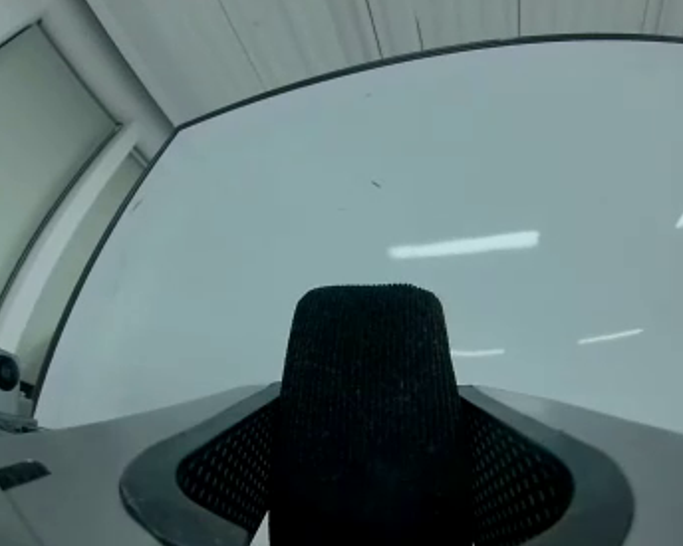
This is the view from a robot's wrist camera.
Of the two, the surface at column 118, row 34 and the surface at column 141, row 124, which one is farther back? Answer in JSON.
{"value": "surface at column 141, row 124"}
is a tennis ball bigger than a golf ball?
yes, a tennis ball is bigger than a golf ball.
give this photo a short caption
gripper facing a shiny whiteboard
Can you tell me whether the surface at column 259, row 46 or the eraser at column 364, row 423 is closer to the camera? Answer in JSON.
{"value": "eraser at column 364, row 423"}
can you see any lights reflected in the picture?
yes, there are bright streaks of light reflected on the pale surface.
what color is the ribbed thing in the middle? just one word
black
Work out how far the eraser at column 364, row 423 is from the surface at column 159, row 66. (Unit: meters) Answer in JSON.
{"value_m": 2.04}
